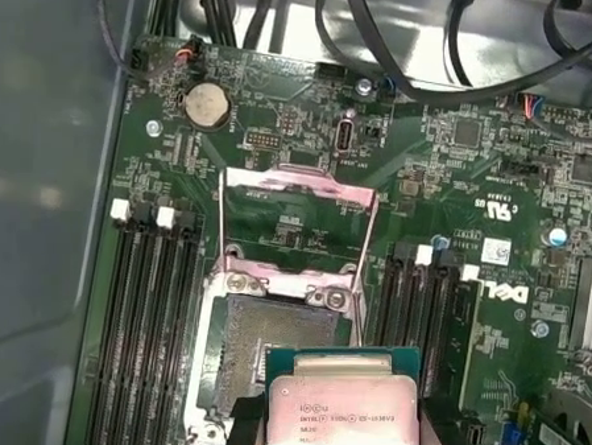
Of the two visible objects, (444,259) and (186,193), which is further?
(186,193)

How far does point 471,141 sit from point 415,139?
2.6cm

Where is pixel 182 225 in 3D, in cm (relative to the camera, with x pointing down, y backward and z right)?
(0.1, -23.4, -5.0)

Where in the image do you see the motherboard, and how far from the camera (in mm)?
[526,197], 244 mm

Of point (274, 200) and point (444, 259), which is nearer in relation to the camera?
point (444, 259)

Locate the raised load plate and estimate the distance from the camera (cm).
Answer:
[297, 205], 24.7 cm

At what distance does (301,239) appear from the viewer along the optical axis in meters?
0.25

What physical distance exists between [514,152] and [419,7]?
8.8 centimetres

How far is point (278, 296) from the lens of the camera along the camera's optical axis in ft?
0.80

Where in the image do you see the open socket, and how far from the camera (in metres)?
(269, 320), 0.243 metres

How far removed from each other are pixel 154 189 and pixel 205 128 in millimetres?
37

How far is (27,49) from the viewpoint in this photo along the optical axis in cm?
16.7

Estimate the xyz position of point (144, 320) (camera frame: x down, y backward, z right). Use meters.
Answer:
(0.046, -0.248, -0.071)

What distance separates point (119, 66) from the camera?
24.2 centimetres

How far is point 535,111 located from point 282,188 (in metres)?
0.12

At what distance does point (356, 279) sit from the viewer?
244 mm

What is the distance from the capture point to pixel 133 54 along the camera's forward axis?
24.1 centimetres

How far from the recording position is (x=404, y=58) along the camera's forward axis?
0.853 ft

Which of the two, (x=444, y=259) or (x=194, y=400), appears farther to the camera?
(x=194, y=400)

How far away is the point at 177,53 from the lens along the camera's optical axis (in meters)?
0.23
